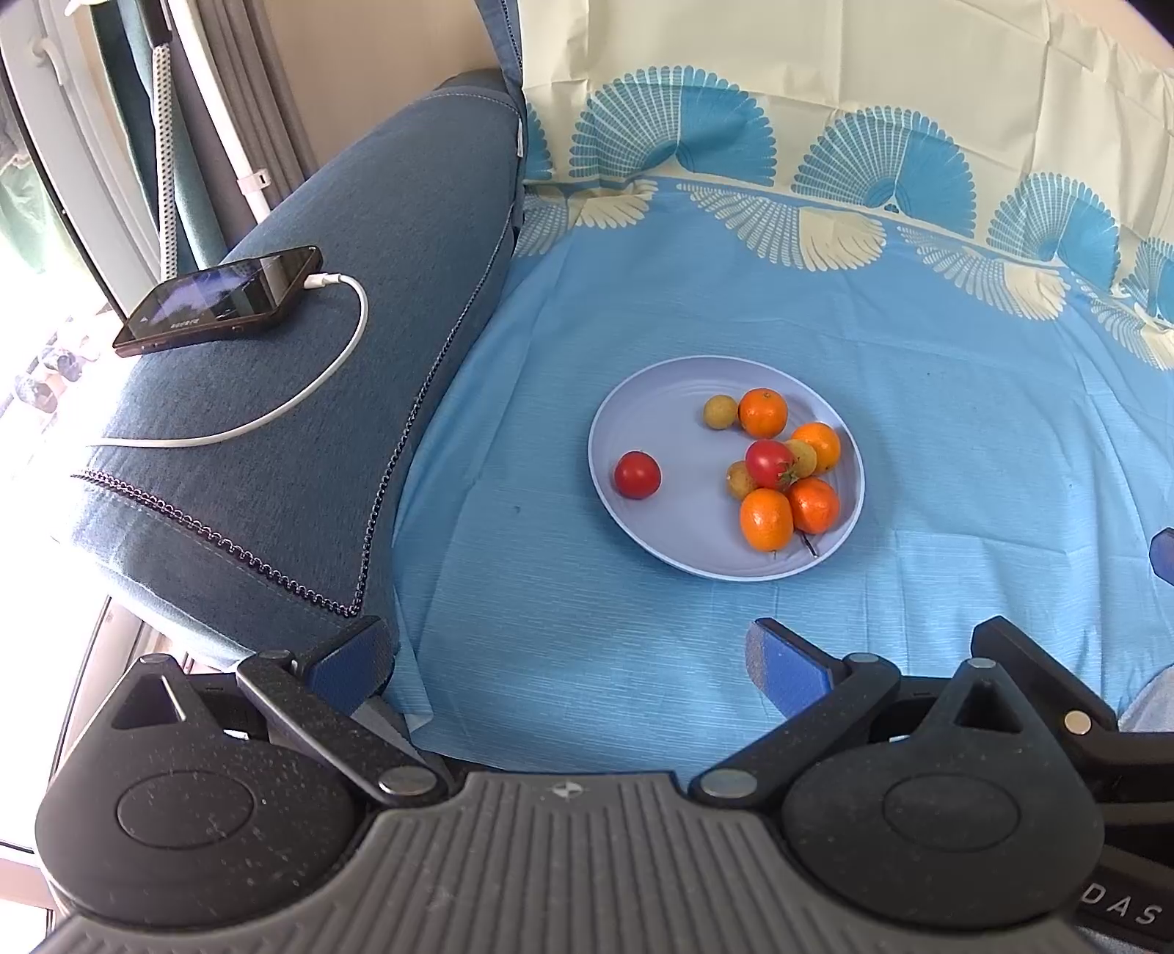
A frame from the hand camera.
<question>After rotating the frame by 180°, which direction from the phone, right or left, would you look to find the red tomato @ (637, 475)?</question>
<answer>left</answer>
<question>If you cut the picture in two and binned the half with the phone, which half, right or left, did you bin?</question>
<answer>left</answer>
